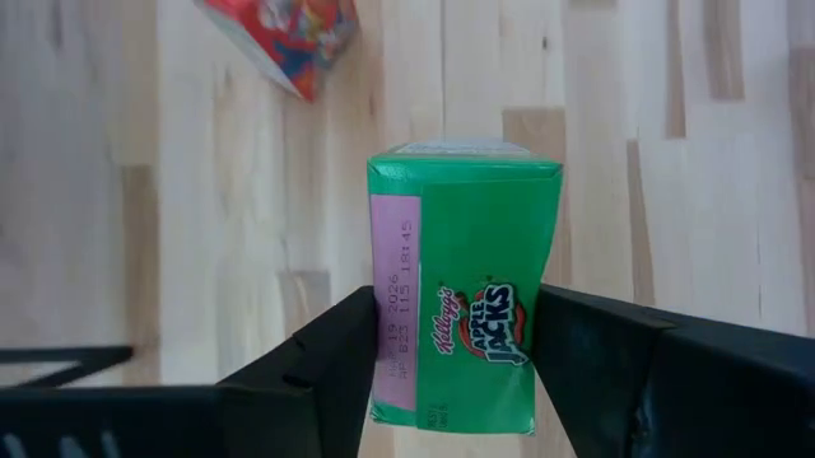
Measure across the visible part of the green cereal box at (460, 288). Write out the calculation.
Real size ≈ 3.7 cm
Opposite edges: (375, 288), (538, 288)
Size in the image = 538 - 375 = 163 px
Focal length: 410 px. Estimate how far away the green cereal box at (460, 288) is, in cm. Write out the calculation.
Distance from the camera = focal length × real size / size in the image = 410 × 3.7 / 163 = 9.3 cm
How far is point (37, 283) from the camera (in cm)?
31.5
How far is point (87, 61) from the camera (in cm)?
31.9
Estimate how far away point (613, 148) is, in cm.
30.3
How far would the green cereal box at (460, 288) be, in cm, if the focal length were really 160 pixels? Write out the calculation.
Distance from the camera = focal length × real size / size in the image = 160 × 3.7 / 163 = 3.6 cm
